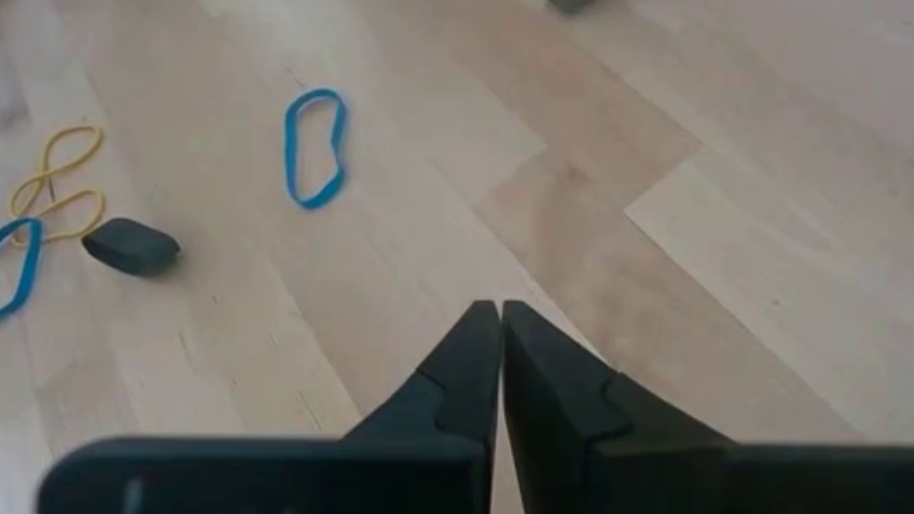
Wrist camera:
[request] What would you say the width of the small dark block at x=126, y=244 is? No need to be exact.
[reply] 3 centimeters
[request] What's the camera depth reading for the small dark block at x=126, y=244? No need to be exact.
[reply] 29 centimeters
